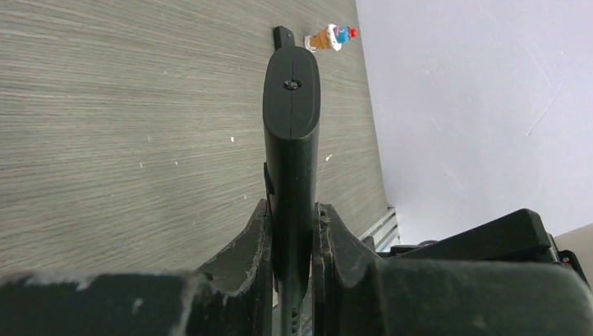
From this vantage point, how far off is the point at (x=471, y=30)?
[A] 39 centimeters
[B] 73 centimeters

[B]

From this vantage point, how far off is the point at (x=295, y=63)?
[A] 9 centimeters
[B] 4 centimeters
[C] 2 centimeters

[A]

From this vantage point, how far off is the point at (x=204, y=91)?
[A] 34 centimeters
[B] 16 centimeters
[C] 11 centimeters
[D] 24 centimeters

[A]

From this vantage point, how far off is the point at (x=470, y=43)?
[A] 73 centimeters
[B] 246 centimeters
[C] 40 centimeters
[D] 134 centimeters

[A]

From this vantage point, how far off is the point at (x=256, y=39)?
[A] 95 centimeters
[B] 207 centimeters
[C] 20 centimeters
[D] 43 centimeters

[D]

